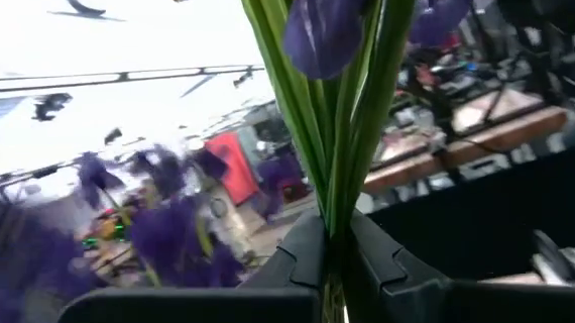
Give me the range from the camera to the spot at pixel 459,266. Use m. approximately 1.202m
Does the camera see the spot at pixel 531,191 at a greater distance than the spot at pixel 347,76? yep
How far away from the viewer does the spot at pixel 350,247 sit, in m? approximately 0.079m
